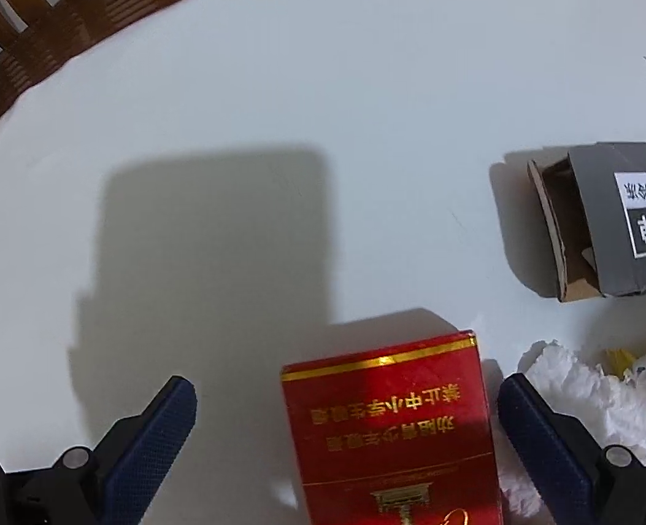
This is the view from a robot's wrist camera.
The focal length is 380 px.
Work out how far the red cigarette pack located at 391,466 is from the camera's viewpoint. 3.5 in.
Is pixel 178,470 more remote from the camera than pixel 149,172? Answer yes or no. No.
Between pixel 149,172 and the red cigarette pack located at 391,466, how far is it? 5.7 in.
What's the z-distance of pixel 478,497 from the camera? 3.3 in.
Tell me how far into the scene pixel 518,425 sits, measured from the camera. 3.4 in.
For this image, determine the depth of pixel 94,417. 5.2 in.
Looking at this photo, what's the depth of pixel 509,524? 3.5 in.
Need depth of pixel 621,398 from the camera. 3.2 in.
